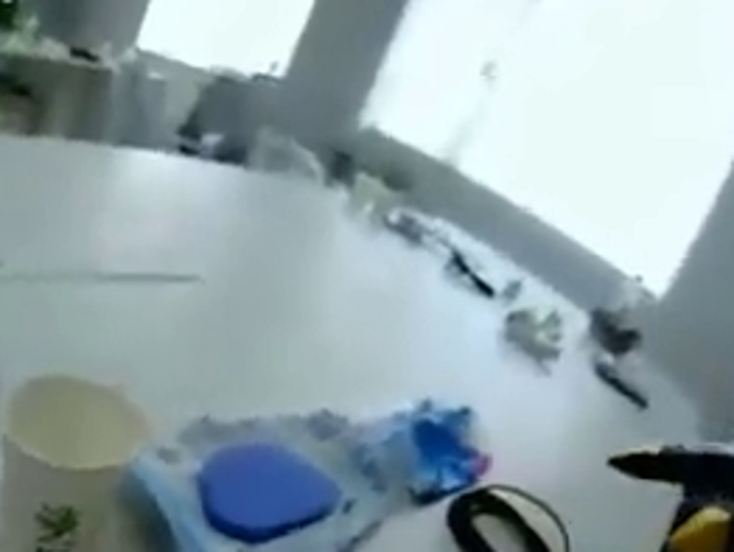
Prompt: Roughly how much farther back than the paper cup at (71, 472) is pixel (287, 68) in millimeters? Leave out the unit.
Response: 3090

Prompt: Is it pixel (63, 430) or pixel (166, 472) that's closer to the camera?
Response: pixel (63, 430)

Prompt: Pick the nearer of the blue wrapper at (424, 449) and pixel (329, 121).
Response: blue wrapper at (424, 449)

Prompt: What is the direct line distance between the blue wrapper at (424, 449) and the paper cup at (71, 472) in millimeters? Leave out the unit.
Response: 353

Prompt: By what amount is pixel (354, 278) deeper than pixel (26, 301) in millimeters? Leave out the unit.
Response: 481

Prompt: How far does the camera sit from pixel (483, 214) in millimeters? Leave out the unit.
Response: 2692

